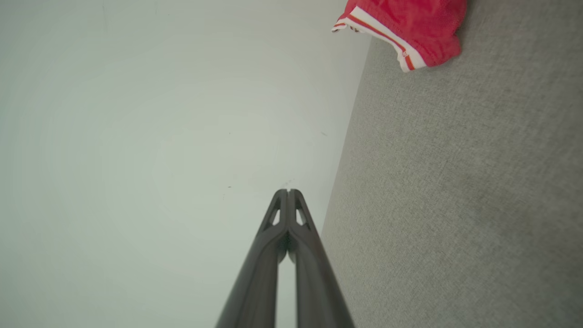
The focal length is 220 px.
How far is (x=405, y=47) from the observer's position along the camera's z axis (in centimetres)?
13.7

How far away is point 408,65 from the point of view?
0.142 m

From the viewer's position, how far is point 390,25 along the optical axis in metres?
0.135
